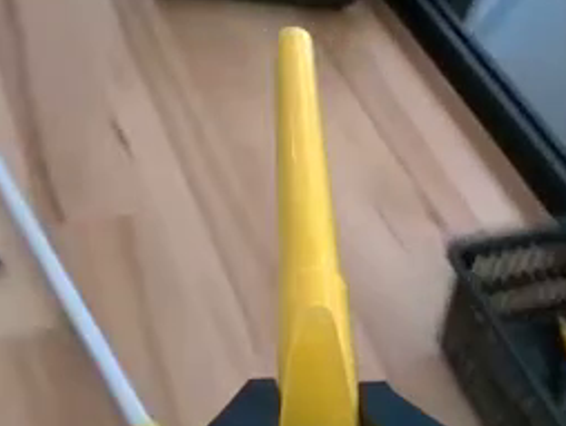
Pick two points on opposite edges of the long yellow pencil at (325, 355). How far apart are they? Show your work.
True size: about 1.0 cm
Edge pixels: (279, 359), (352, 353)
Size in pixels = sqrt((352 - 279)^2 + (359 - 353)^2) = 73 px
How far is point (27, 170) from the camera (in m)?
0.324
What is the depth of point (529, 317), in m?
0.323
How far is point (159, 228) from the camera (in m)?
0.320
